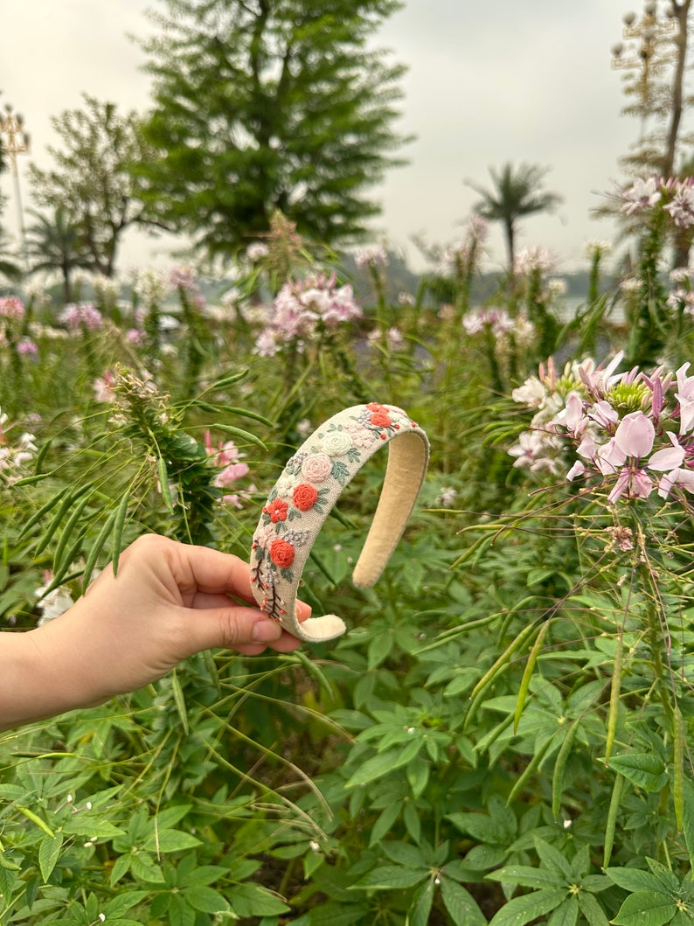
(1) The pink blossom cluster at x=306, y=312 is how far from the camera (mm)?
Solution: 841
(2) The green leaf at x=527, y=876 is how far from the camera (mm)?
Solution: 497
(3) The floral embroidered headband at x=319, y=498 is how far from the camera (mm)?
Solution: 474
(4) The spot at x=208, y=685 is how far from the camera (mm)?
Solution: 581
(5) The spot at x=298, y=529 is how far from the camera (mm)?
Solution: 473
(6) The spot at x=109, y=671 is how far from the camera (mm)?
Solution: 490
